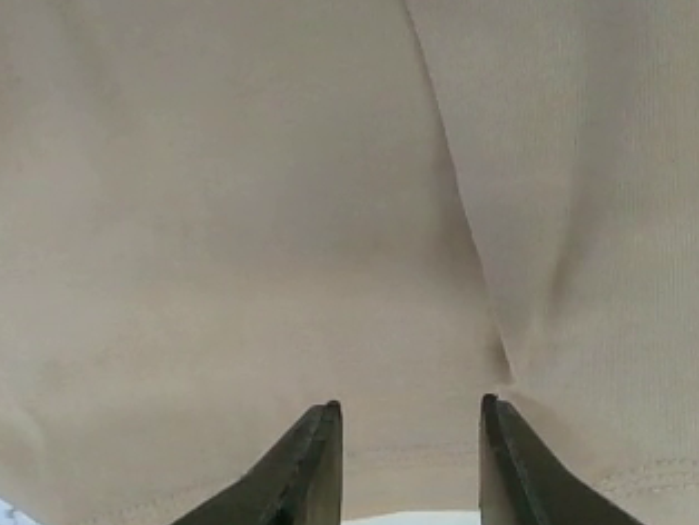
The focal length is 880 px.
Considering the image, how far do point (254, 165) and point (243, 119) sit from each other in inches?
0.42

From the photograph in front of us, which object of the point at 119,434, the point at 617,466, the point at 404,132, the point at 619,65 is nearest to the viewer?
the point at 619,65

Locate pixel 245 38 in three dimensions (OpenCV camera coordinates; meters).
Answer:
(-0.019, -0.042, 0.170)

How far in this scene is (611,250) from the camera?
17.1 centimetres

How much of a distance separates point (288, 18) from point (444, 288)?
6.6 centimetres

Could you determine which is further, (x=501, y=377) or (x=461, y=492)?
(x=461, y=492)

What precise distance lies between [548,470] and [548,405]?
94mm

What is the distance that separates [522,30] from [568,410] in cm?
9.0

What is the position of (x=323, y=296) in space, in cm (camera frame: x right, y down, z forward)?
(-0.6, 0.8, 20.4)

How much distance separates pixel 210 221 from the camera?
20.0cm

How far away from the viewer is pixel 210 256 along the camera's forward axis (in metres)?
0.21

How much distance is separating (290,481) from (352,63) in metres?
0.09

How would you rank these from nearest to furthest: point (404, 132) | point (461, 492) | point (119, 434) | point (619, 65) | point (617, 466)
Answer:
point (619, 65), point (404, 132), point (617, 466), point (461, 492), point (119, 434)

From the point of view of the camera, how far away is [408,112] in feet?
0.55

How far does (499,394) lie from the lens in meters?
0.21

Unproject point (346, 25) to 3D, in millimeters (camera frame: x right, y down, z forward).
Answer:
(0, -43, 162)

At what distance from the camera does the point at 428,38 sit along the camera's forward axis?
0.519ft

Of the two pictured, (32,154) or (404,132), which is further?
(32,154)

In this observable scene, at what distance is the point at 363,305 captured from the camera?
0.20 metres

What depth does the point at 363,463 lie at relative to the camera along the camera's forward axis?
235 millimetres

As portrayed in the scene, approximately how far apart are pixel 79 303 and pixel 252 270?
2.10 inches

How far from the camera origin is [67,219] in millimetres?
212
